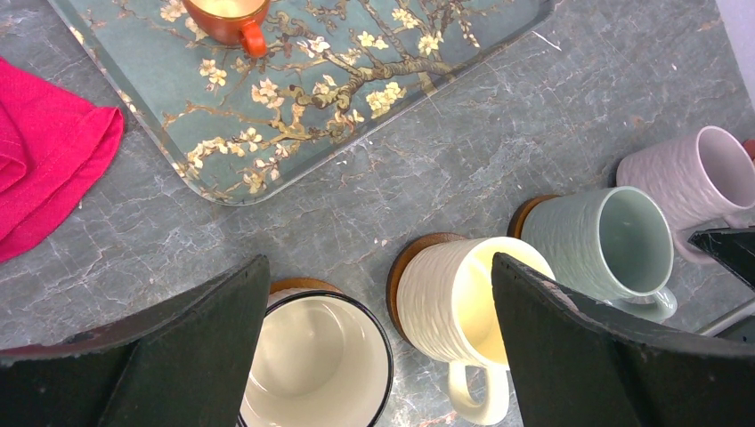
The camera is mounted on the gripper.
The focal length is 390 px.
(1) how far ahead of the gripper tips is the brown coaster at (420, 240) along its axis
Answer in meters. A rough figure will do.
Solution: 0.12 meters
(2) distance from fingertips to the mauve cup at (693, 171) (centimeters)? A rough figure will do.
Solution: 37 centimeters
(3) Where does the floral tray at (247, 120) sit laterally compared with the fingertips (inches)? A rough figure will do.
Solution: 4 inches left
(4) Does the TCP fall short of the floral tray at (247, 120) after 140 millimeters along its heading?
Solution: yes
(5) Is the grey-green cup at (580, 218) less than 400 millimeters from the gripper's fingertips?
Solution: yes
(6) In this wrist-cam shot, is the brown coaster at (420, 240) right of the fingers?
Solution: yes
